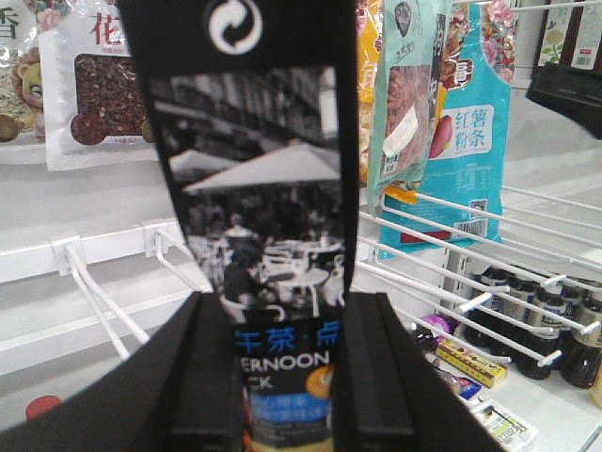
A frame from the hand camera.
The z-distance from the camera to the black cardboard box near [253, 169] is 3 in.
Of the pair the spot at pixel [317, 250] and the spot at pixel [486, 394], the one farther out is the spot at pixel [486, 394].
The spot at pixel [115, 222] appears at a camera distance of 20 in.
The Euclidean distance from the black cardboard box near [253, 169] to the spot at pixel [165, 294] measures 21 in.
